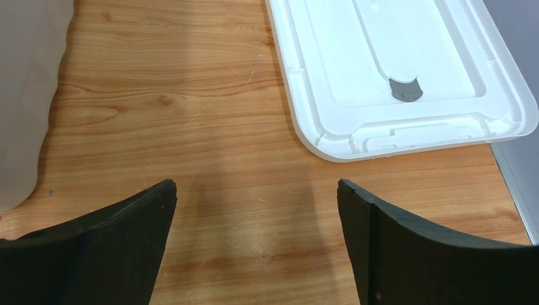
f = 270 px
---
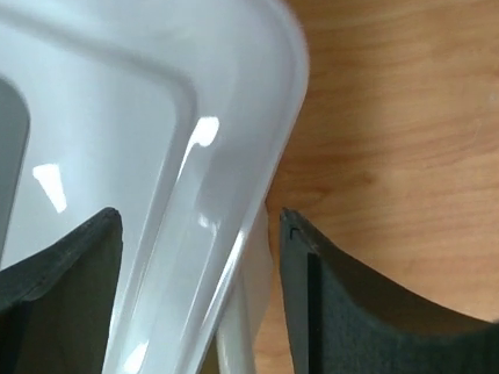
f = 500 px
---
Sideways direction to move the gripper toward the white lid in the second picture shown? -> left
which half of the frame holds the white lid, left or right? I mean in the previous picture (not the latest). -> right
